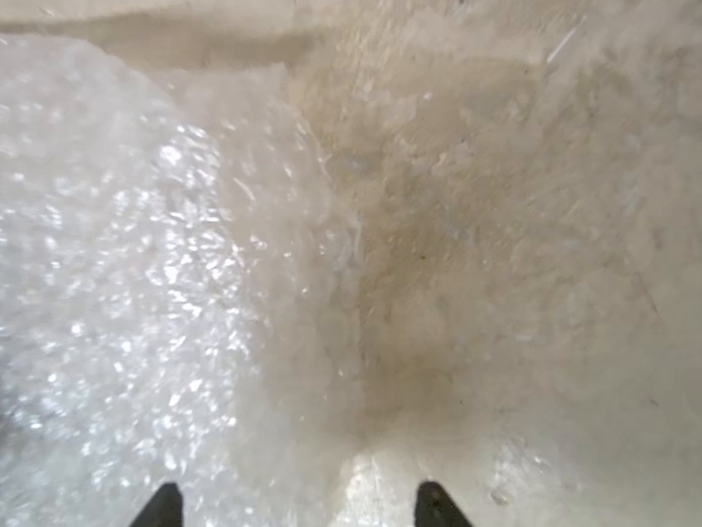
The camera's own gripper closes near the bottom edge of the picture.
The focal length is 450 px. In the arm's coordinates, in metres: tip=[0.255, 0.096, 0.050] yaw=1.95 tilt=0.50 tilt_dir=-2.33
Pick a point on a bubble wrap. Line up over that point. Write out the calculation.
Bubble wrap: at (101, 218)
Spot straight below the gripper: (328, 432)
Error right in the picture ≈ -0.076 m
Error up in the picture ≈ 0.060 m
Picture right, in the arm's axes = (cos(yaw), sin(yaw)) = (cos(1.95), sin(1.95)) = (-0.370, 0.929)
Picture up, in the arm's axes = (-sin(yaw), cos(yaw)) = (-0.929, -0.370)
Move = error right · picture right + error up · picture up = -0.076 · (-0.370, 0.929) + 0.060 · (-0.929, -0.370) = (-0.028, -0.093) m
Goal = tip + move = (0.255, 0.096) + (-0.028, -0.093) = (0.227, 0.003) m
Distance to move = √((-0.028)² + (-0.093)²) = 0.097 m
Lined up already (within 0.02 m)? 0.097 ≥ 0.02, so no
